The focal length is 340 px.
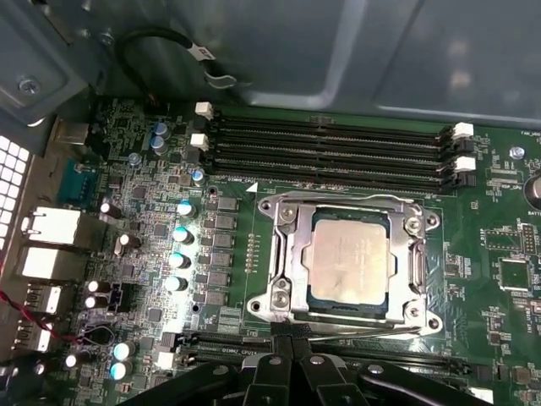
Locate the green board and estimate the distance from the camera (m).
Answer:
(236, 279), 0.183 m

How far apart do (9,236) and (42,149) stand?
4.7 cm

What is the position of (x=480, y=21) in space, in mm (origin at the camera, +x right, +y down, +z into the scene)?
(85, -75, 134)

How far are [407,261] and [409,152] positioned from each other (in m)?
0.064

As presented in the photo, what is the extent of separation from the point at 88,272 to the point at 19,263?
0.034 metres

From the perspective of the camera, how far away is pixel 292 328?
0.169m

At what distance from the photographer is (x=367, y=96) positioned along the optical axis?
19.0cm

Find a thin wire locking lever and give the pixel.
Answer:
(363, 336)

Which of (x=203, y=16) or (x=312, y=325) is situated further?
(x=312, y=325)

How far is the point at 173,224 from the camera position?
0.191m

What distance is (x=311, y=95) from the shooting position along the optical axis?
199mm

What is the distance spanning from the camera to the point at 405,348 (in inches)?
6.74

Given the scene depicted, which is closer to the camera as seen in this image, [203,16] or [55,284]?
[203,16]

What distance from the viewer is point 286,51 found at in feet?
0.544

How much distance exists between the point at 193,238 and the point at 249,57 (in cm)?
10.2

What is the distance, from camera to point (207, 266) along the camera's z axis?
0.184m

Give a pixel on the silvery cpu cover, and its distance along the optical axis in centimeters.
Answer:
[286, 254], 18.1 centimeters

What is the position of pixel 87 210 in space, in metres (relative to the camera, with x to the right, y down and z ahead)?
(-0.106, 0.002, 0.193)

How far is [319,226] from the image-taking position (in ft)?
0.595

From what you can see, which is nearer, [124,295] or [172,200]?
[124,295]
